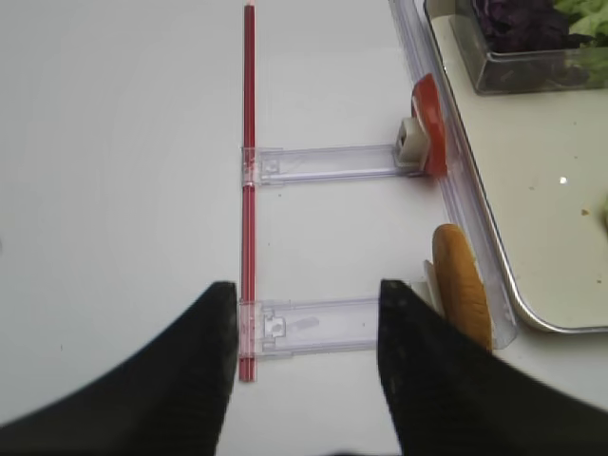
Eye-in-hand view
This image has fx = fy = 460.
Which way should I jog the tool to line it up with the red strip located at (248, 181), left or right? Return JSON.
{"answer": "left"}

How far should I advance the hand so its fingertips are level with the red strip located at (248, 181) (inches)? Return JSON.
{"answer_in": 10.8}

